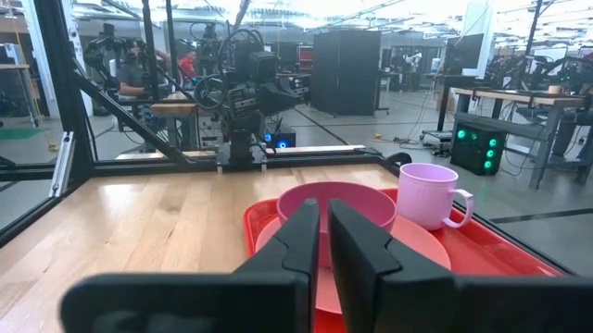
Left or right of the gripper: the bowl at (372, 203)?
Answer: Right
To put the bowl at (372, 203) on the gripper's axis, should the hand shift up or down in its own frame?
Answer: Down
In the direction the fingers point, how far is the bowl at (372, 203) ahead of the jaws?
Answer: About 283mm
